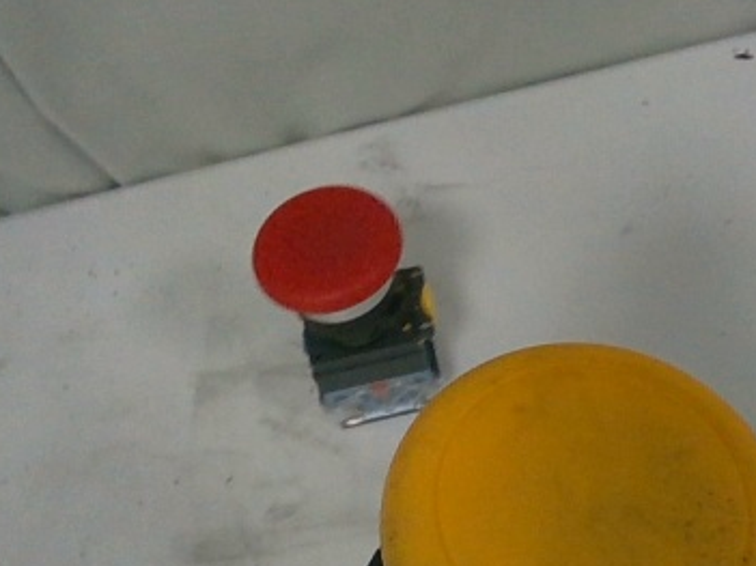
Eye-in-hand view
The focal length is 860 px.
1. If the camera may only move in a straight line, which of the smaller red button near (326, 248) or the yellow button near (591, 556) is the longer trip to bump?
The smaller red button.
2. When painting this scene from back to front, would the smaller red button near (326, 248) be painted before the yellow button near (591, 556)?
Yes.
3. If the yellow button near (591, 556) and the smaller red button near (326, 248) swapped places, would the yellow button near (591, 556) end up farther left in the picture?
Yes.
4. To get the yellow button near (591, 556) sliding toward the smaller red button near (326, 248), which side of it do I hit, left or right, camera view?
Right.
